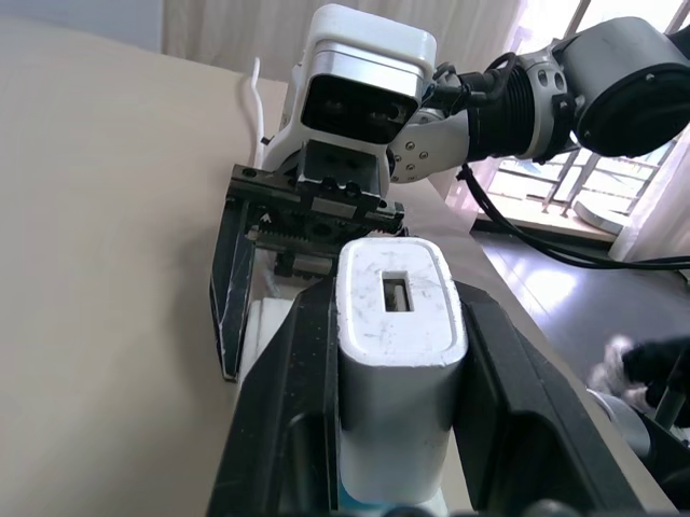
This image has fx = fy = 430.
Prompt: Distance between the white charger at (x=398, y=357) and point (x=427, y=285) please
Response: Straight line: 1.7 cm.

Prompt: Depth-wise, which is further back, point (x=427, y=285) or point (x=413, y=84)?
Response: Point (x=413, y=84) is further away.

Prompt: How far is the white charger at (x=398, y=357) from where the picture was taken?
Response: 6.7 cm or so.

